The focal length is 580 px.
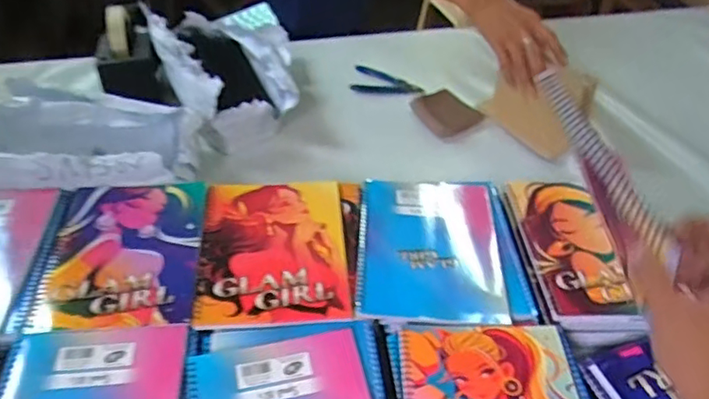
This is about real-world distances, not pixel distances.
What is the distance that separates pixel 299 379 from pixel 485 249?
0.243 m

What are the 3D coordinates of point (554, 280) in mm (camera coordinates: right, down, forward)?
(201, 81, 581)

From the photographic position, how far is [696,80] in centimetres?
102.3

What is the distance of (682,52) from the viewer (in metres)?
1.076

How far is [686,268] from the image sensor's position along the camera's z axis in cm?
34.9

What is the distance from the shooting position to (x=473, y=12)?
2.803 feet

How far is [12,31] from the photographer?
6.588 feet

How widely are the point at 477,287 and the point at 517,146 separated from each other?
1.058 ft

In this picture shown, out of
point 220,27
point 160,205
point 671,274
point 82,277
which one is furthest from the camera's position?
point 220,27

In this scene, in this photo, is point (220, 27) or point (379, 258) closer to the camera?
point (379, 258)

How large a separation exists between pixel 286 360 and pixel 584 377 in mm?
266

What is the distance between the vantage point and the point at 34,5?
2064 mm

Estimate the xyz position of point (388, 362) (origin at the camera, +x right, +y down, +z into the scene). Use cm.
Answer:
(3.1, 14.9, 52.8)

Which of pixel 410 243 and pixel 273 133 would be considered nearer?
pixel 410 243

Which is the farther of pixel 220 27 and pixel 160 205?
pixel 220 27

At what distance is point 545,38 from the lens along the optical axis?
797mm

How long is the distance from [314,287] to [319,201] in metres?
0.125

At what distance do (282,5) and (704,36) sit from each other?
0.806m

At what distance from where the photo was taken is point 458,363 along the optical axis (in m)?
0.510

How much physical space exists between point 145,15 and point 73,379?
1.961 ft

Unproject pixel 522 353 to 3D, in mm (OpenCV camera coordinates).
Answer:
(151, 138, 519)

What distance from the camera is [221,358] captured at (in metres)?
0.508

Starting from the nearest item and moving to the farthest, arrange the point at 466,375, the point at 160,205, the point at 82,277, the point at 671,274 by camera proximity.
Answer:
the point at 671,274 → the point at 466,375 → the point at 82,277 → the point at 160,205
